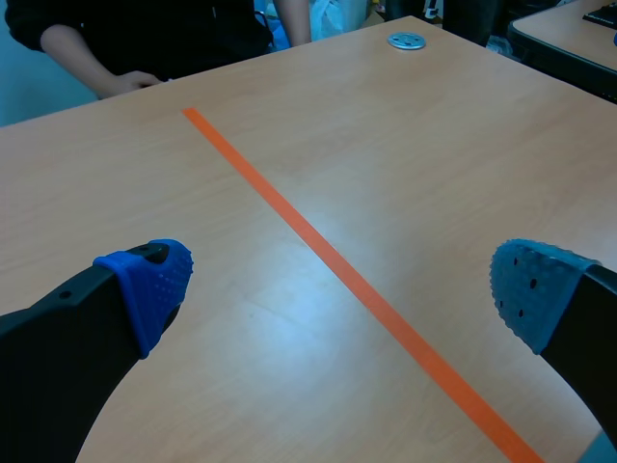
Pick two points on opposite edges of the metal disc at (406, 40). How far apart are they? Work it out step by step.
Physical size ≈ 7.4 cm
Edges: (388, 40), (425, 40)
Apparent size = 425 − 388 = 37 px
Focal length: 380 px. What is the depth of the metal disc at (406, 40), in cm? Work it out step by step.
Distance = focal length × physical size ÷ apparent size = 380 × 7.4 ÷ 37 = 76.0 cm
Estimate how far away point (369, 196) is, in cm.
44.6
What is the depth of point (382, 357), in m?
0.320
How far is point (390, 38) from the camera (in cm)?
72.7
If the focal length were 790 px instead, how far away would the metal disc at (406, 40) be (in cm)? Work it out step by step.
Distance = focal length × physical size ÷ apparent size = 790 × 7.4 ÷ 37 = 158.0 cm
